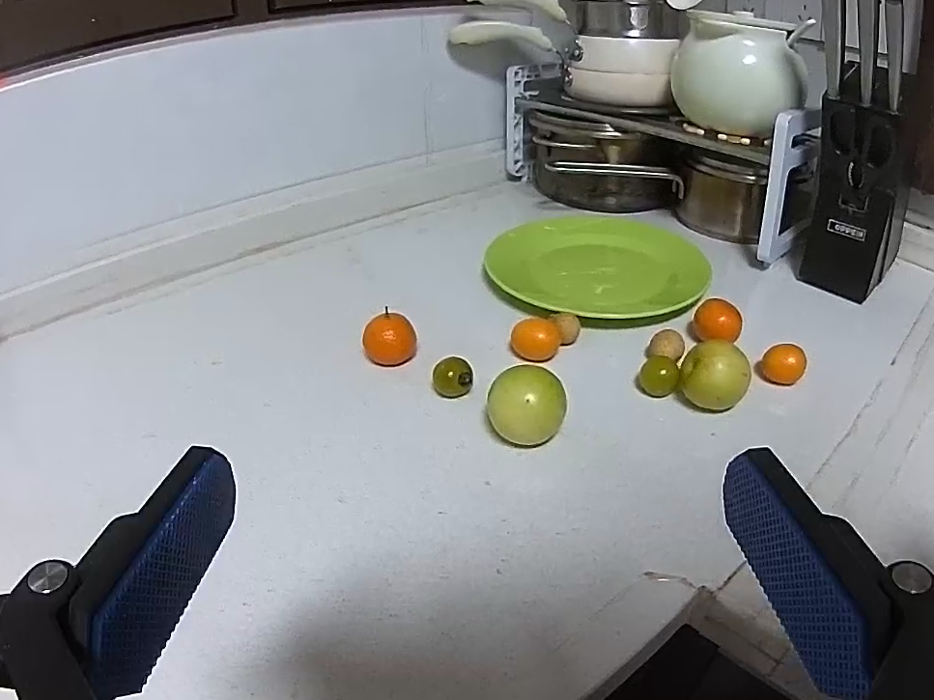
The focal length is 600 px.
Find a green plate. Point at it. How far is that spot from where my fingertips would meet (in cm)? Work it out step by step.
Where the fingertips would meet: at (478, 438), depth ≈ 13.1 cm
Green plate: at (584, 266), depth ≈ 58.7 cm
Forward = object depth − fingertip depth = 58.7 − 13.1 = 45.6 cm
Right of the fingertips ≈ 10.5 cm
Down from the fingertips ≈ -5.2 cm
Total distance = √(forward² + right² + down²) = √(45.6² + 10.5² + (-5.2)²) = 47.1 cm
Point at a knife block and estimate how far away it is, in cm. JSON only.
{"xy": [863, 143], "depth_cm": 44.9}
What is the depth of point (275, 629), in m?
0.245
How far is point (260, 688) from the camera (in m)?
0.214
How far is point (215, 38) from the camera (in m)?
0.543
